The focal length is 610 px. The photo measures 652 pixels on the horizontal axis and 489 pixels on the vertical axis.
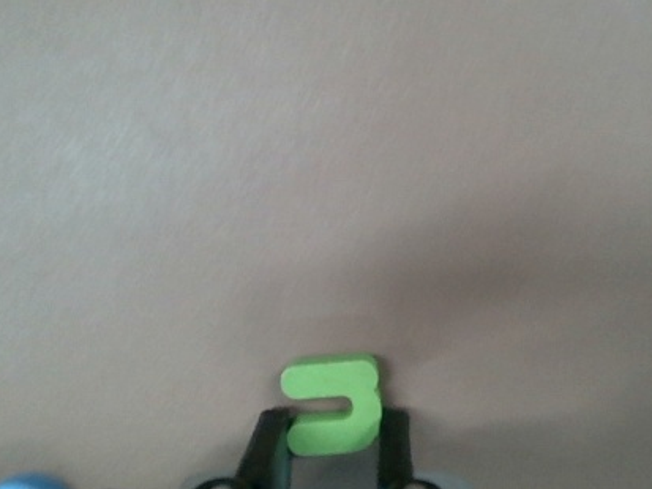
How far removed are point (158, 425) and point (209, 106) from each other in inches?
3.36

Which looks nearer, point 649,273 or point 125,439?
point 649,273

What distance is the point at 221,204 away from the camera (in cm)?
16.1

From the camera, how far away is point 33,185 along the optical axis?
6.57 inches

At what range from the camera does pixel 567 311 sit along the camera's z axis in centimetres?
15.2

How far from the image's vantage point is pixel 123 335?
0.167 meters

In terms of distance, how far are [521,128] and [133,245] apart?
0.344 ft

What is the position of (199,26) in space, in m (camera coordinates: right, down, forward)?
(-0.032, -0.056, 0.158)

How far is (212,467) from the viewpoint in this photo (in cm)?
16.7

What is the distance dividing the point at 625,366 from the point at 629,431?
0.056 ft

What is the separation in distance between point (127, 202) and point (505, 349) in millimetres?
106

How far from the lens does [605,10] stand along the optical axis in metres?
0.145

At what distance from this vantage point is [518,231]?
15.2cm

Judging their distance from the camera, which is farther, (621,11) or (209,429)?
(209,429)

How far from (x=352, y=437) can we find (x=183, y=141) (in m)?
0.087

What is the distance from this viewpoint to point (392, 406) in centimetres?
16.0

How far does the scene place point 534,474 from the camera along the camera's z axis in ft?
0.514

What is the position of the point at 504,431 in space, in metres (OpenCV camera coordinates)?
(0.046, 0.049, 0.157)

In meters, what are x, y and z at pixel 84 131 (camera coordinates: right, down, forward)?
(-0.063, -0.030, 0.164)

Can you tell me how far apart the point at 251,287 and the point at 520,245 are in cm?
7.0
